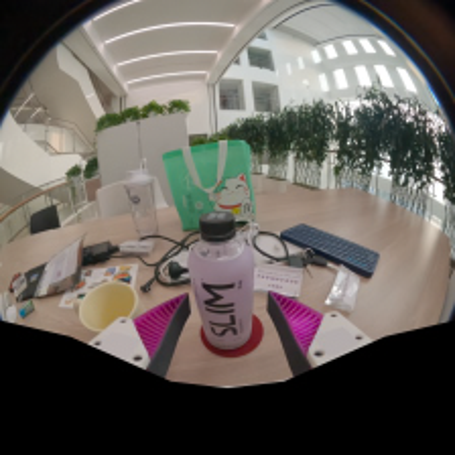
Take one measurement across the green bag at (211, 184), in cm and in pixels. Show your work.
Physical size ≈ 23.5 cm
Opposite edges: (171, 190), (250, 179)
Size in the image = sqrt((250 - 171)^2 + (190 - 179)^2) = 80 px
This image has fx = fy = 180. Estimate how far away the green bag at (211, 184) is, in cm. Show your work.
Depth = focal length * physical size / size in the image = 180 * 23.5 / 80 = 52.9 cm
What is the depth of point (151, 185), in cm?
46.9
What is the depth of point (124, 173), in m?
2.442
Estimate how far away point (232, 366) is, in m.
0.165
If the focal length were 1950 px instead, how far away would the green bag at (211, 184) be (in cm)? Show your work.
Depth = focal length * physical size / size in the image = 1950 * 23.5 / 80 = 572.8 cm
